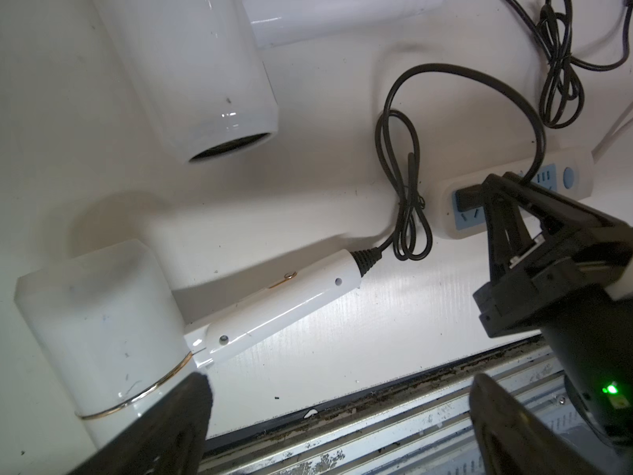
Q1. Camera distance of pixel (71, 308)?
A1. 14.5 cm

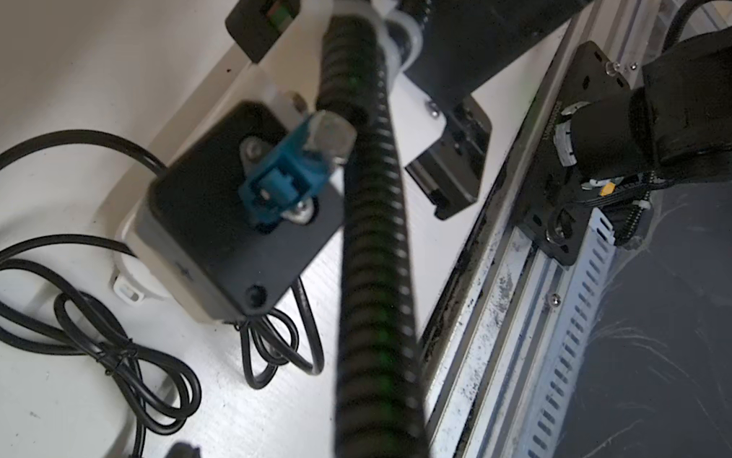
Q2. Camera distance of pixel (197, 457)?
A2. 8.9 cm

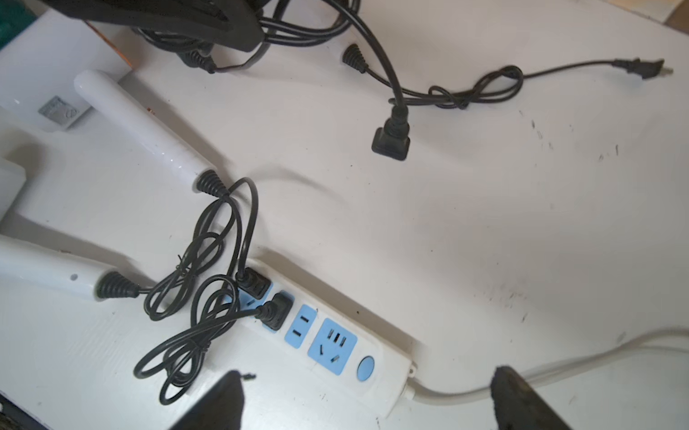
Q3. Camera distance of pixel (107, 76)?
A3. 33.6 cm

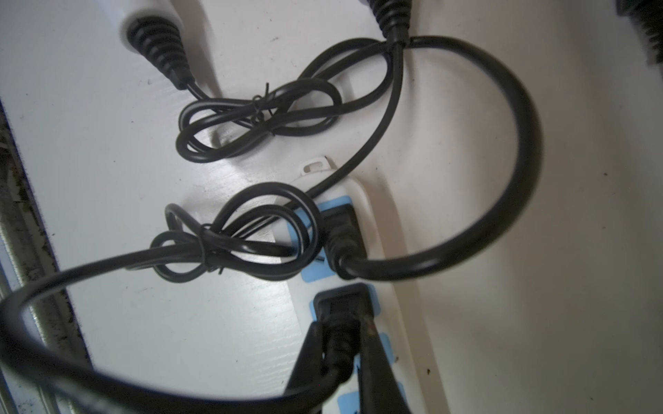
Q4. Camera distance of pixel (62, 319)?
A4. 15.8 cm

